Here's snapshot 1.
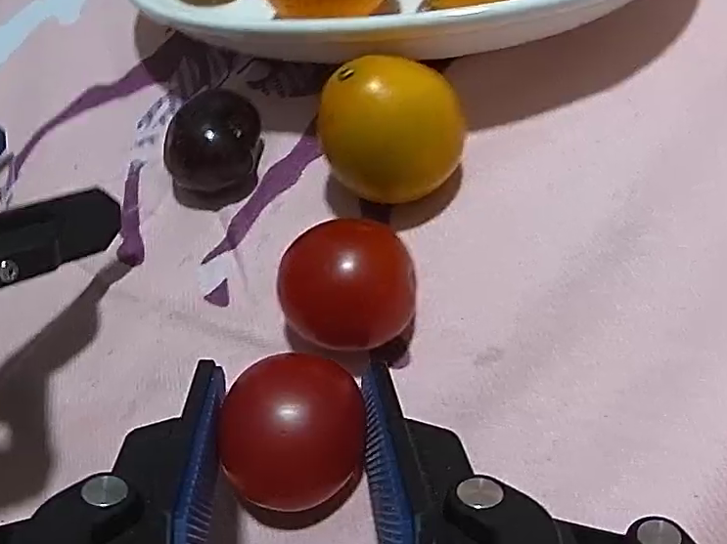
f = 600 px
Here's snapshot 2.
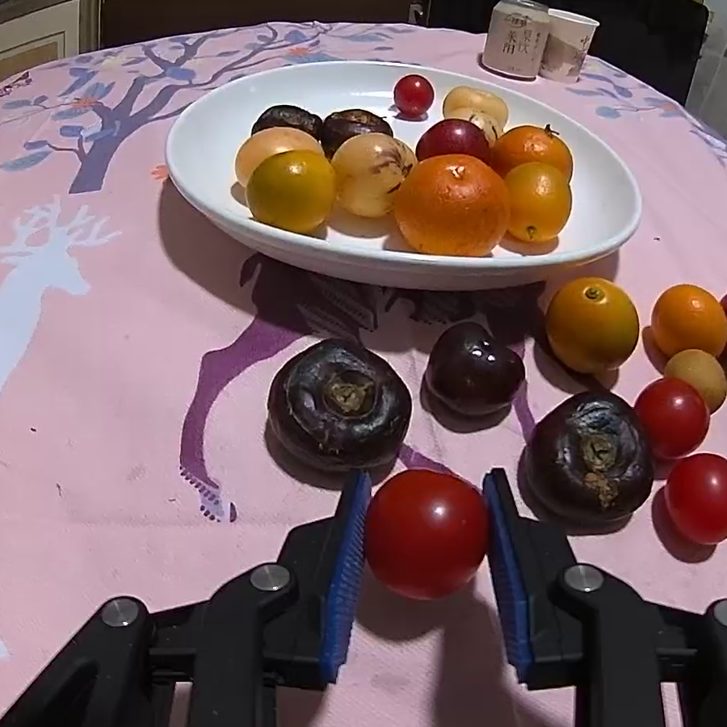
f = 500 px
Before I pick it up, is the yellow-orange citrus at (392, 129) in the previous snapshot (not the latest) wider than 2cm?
Yes.
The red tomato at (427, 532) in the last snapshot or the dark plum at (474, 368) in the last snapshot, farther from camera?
The dark plum.
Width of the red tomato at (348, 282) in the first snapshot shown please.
About 3.1cm.
